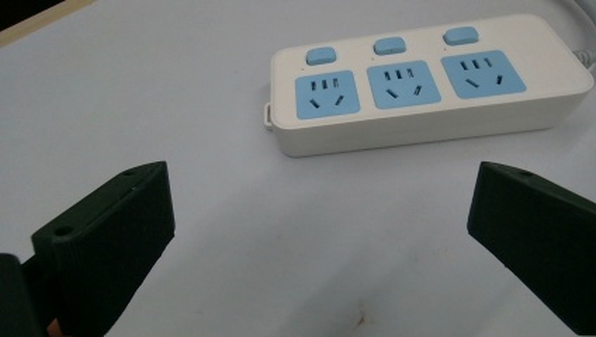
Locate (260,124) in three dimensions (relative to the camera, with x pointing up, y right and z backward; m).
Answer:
(0.030, -0.026, -0.208)

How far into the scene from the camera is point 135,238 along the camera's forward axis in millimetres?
73

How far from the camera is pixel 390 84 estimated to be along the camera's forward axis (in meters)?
0.170

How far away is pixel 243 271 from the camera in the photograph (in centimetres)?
15.6

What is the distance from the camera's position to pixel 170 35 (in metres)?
0.284

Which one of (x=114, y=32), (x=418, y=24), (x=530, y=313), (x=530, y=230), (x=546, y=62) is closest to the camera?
(x=530, y=230)

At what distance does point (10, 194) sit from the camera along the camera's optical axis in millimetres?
205

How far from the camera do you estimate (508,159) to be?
16.7cm

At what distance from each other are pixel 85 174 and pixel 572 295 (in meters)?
0.249

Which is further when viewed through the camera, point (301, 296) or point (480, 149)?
point (480, 149)

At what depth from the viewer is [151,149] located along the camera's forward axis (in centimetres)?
21.0

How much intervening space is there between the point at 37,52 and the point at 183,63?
0.169 metres

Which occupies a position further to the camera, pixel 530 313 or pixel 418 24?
pixel 418 24

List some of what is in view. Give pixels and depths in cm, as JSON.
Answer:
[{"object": "power strip", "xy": [429, 84], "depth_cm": 16.6}]

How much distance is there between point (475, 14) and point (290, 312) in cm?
25.1

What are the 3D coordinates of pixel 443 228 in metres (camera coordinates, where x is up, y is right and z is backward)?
(-0.030, 0.073, -0.153)

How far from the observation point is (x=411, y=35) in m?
0.191

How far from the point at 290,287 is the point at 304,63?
13.1cm
